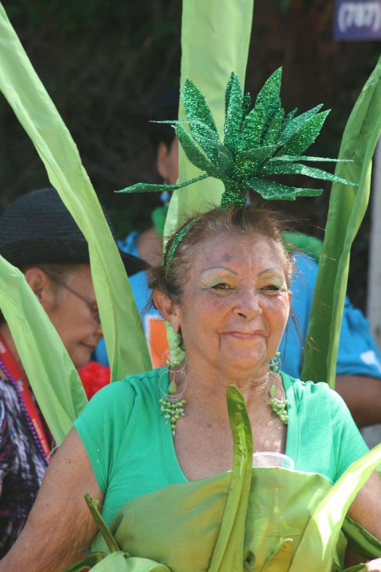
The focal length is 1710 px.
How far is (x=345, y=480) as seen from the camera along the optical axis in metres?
3.27

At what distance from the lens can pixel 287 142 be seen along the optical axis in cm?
362

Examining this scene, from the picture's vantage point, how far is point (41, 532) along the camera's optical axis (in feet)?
11.1

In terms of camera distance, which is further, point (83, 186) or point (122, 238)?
point (122, 238)

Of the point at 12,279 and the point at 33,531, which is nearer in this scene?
the point at 33,531

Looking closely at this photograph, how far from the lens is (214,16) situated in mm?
4316

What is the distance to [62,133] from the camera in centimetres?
427

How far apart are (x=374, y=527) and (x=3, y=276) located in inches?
48.3

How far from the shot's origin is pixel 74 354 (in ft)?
18.0

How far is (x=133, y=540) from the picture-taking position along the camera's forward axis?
3.31 m

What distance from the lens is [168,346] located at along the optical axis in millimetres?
4500

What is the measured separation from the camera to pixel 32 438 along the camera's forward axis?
4723 millimetres

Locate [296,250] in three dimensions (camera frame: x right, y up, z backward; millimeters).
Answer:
(247, 83, -3977)

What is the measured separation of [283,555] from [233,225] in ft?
2.69

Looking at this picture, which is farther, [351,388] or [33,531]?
[351,388]

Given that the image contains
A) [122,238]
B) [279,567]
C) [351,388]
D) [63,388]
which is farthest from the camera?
[122,238]

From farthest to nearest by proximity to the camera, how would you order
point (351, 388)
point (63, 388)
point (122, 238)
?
point (122, 238) → point (351, 388) → point (63, 388)

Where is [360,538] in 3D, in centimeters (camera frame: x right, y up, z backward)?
(34, -51, -343)

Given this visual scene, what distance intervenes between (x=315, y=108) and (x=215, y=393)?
645mm

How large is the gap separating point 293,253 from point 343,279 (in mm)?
192

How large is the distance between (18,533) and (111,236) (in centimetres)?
87

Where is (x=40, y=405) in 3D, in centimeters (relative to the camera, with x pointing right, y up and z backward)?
(-37, -29, -416)

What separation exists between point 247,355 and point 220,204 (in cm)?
82
